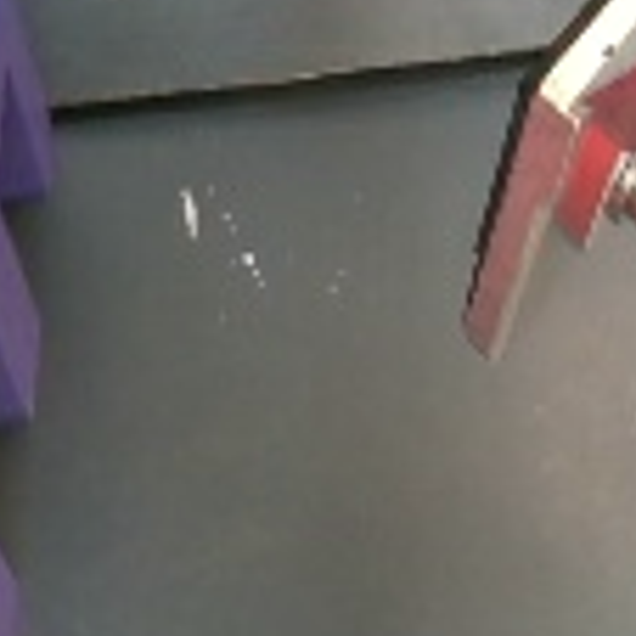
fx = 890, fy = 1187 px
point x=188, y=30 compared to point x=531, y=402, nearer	point x=531, y=402
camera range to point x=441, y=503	10.6 inches
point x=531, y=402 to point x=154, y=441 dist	4.7 inches
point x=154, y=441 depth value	11.0 inches
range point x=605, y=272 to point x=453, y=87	3.2 inches
